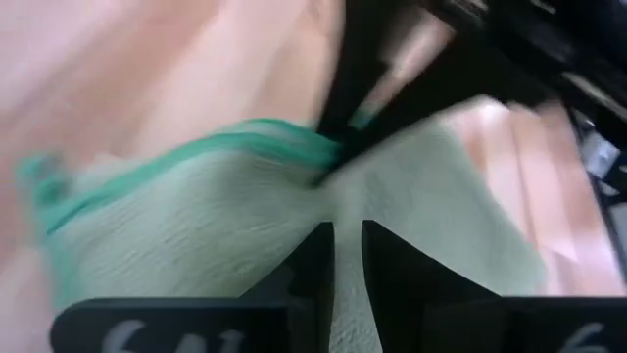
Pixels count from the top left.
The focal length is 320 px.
What's the camera depth reading for the spot at (188, 29)?
A. 0.186 m B. 0.042 m C. 0.020 m D. 0.089 m
Answer:
A
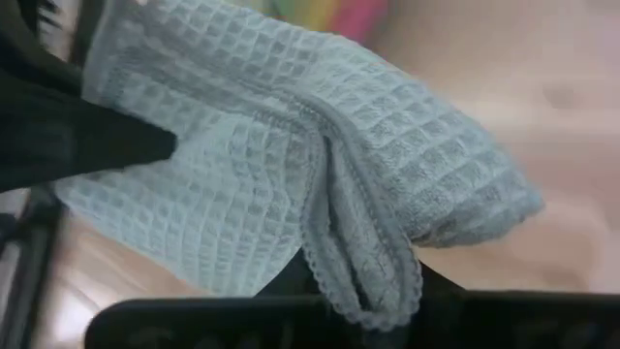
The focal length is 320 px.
What's the camera depth reading for the spot at (503, 287)?
A. 0.368 m B. 0.768 m C. 0.177 m
Answer:
C
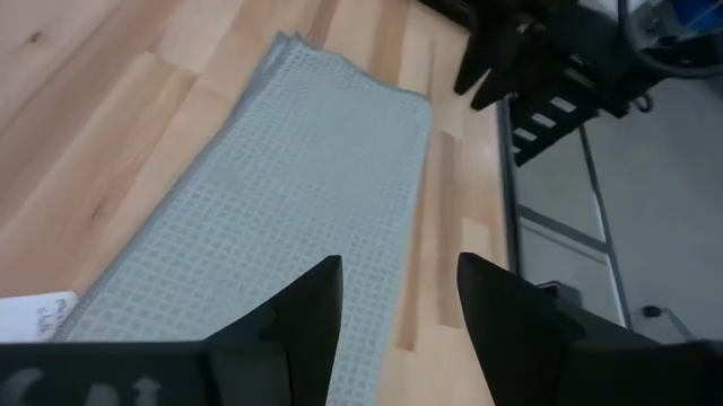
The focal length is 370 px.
What's the camera depth reading for the spot at (94, 188)?
A. 0.229 m B. 0.470 m C. 0.673 m D. 0.328 m
Answer:
A
